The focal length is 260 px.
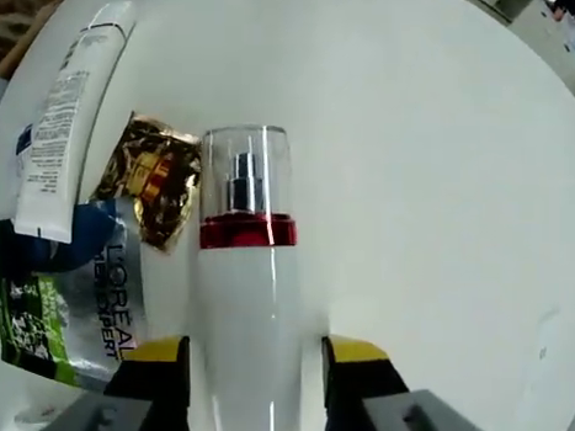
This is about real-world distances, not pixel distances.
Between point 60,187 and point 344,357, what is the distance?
16.6 centimetres

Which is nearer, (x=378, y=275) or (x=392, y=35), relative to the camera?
(x=378, y=275)

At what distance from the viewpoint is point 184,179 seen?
12.7 cm

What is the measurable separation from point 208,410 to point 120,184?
0.136 m

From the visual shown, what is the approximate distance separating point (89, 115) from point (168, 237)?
9.6 centimetres

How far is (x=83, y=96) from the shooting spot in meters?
0.109

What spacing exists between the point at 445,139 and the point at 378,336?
135 mm

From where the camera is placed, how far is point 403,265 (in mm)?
133

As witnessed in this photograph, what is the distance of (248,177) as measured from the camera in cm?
10.2

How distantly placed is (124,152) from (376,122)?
15.0cm

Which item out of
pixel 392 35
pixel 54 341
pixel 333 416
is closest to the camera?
pixel 333 416

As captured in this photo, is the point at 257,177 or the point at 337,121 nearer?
the point at 257,177

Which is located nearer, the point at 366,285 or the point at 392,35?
the point at 366,285

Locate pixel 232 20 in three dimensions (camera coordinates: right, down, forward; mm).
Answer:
(-37, -148, 151)

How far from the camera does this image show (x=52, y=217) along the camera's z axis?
104 millimetres

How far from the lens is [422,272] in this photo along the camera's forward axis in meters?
0.134

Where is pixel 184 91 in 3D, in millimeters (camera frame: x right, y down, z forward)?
(-61, -77, 137)

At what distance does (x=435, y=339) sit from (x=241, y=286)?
4.98 inches

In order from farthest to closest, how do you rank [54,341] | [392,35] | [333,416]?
1. [392,35]
2. [54,341]
3. [333,416]

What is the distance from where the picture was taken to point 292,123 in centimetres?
14.0

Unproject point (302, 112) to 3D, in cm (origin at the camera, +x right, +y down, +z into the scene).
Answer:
(0.9, -5.9, 14.2)

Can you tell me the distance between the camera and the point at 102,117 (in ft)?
0.422

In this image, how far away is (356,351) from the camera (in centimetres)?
8.8
